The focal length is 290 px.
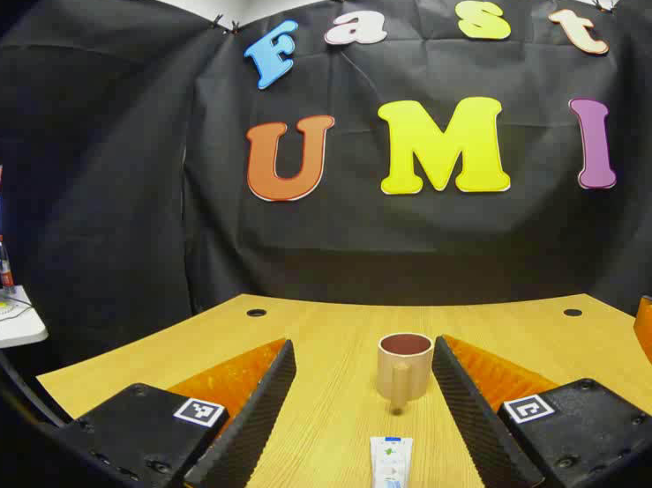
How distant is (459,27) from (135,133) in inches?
43.53

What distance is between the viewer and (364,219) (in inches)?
28.53

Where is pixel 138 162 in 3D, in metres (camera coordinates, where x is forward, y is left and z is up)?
(0.716, 0.606, 0.273)

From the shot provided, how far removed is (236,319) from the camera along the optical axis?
59.8cm

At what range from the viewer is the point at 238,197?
0.837 metres

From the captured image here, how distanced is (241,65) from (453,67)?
2.470ft

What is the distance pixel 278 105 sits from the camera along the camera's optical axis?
0.798 m

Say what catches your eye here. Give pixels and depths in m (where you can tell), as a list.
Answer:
- beige cup (405, 366): 0.269 m
- white toothpaste tube (390, 470)
- desk (334, 326): 0.567 m

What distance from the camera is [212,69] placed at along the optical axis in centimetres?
82.4

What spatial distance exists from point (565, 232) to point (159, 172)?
1.217 meters

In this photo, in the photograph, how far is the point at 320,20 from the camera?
0.753 m

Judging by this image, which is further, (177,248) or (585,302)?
(177,248)

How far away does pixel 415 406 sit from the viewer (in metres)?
0.287

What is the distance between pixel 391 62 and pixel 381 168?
400mm

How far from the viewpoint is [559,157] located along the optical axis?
0.510m

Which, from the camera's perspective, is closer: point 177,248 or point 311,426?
point 311,426

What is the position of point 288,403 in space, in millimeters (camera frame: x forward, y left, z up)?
(312, 57, -237)

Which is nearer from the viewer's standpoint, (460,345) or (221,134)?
(460,345)
